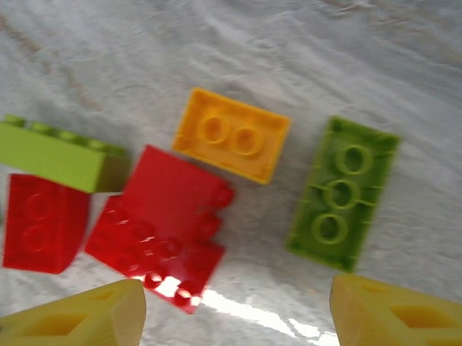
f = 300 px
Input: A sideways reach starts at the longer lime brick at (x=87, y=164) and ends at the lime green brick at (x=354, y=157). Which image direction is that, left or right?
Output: right
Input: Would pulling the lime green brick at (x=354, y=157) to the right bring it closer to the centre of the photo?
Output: no
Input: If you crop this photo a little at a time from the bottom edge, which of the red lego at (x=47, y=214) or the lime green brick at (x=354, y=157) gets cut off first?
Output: the red lego
